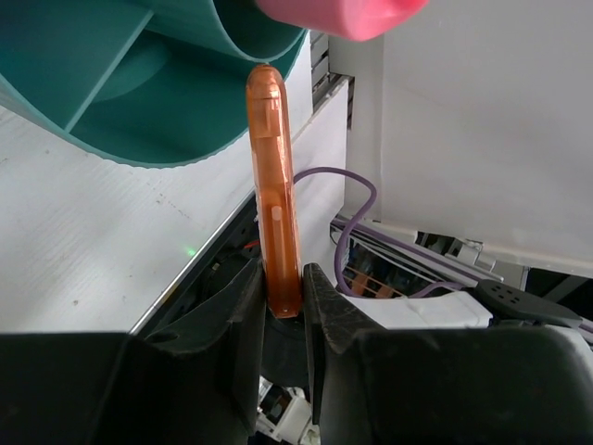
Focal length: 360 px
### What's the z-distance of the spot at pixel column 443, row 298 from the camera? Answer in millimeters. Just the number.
403

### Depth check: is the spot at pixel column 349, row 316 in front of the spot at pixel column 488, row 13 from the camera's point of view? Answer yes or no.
yes

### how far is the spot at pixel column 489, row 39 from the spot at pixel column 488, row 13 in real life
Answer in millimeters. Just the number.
27

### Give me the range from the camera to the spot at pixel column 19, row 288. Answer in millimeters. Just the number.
205

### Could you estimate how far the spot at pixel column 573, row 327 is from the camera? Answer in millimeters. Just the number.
404

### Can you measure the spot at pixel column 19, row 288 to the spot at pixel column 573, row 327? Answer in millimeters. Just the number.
514

